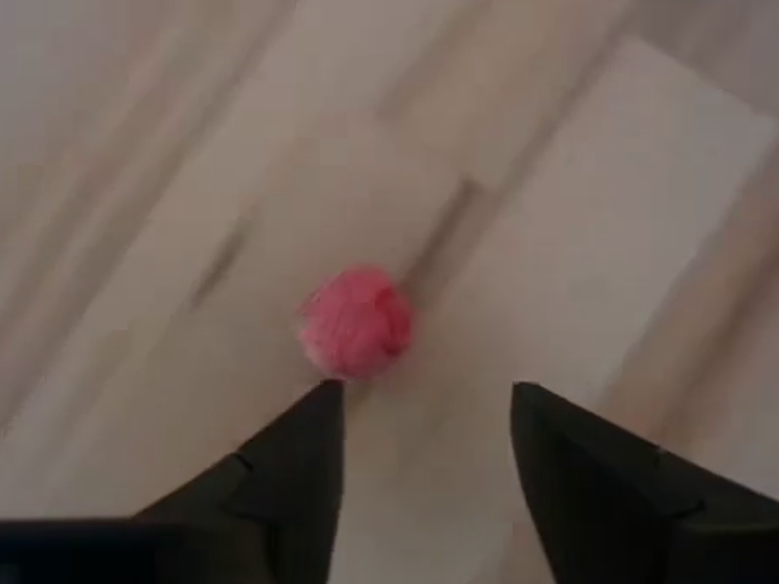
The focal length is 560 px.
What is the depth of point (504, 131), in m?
0.134
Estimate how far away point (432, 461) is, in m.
0.131
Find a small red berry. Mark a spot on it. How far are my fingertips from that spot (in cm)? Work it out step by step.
Where the fingertips would meet: pixel (430, 411), depth: about 11.0 cm
Small red berry: pixel (355, 322), depth: about 12.4 cm
Ahead = object depth - fingertip depth = 12.4 - 11.0 = 1.4 cm
Right of the fingertips: about -1.5 cm
Down from the fingertips: about -1.7 cm
Distance = sqrt(ahead^2 + right^2 + down^2) = sqrt(1.4^2 + (-1.5)^2 + (-1.7)^2) = 2.7 cm
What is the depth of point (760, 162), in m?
0.130
